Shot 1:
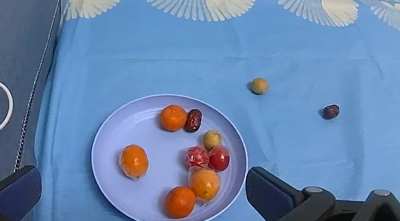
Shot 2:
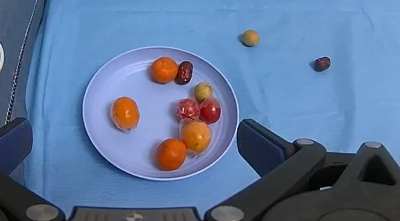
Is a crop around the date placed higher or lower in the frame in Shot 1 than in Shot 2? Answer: lower
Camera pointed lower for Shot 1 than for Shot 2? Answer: no
